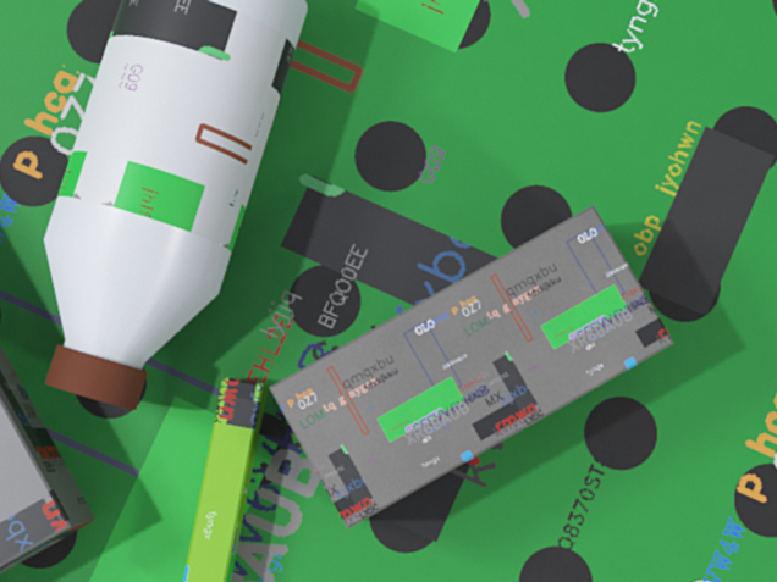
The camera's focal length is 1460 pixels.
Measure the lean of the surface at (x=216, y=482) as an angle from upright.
90 degrees.
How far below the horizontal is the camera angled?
84 degrees.
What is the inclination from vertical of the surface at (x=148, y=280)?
52 degrees.
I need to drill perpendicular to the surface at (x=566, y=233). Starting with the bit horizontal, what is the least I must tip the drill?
90 degrees.
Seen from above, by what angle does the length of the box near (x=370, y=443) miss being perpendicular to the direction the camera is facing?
29 degrees.
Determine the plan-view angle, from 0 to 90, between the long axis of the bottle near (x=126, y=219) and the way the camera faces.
20 degrees.
